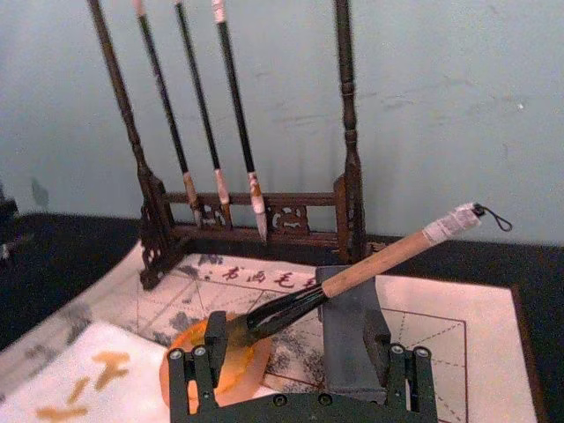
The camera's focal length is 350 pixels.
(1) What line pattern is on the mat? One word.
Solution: Grid
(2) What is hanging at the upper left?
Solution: Three dark-handled brushes are hanging there.
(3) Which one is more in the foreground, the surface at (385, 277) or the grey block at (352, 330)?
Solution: the grey block at (352, 330)
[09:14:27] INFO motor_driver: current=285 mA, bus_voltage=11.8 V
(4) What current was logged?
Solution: 285 mA
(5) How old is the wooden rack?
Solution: I can't tell the rack's age from the photo.
